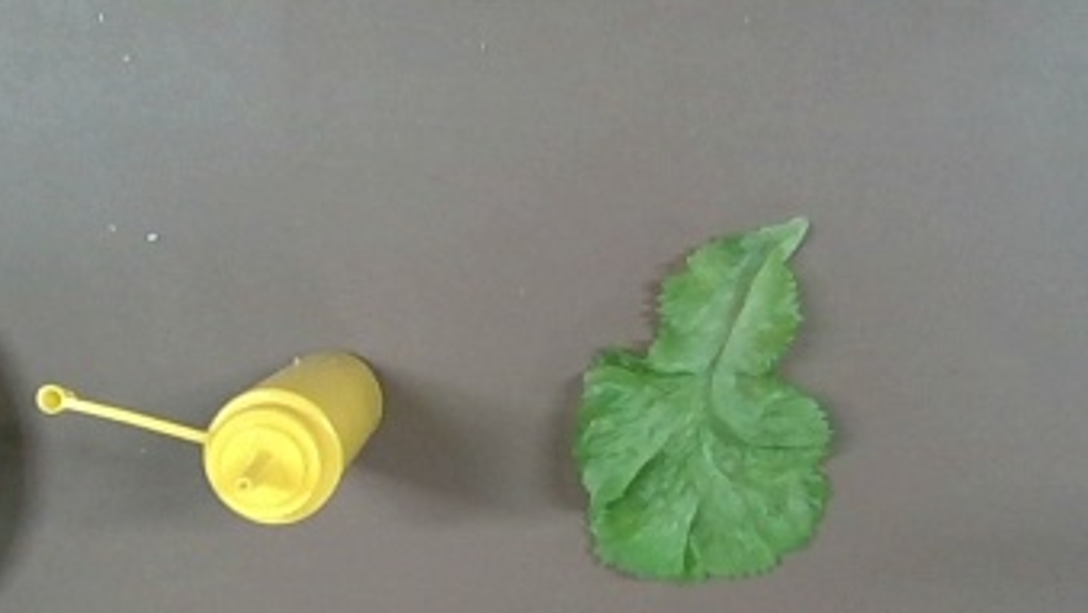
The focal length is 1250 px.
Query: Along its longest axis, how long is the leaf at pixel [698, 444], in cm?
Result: Approximately 14.1 cm.
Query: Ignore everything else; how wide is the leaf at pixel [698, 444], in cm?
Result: Approximately 10.0 cm.
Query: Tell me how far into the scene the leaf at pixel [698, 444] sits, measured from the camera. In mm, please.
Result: Approximately 554 mm.
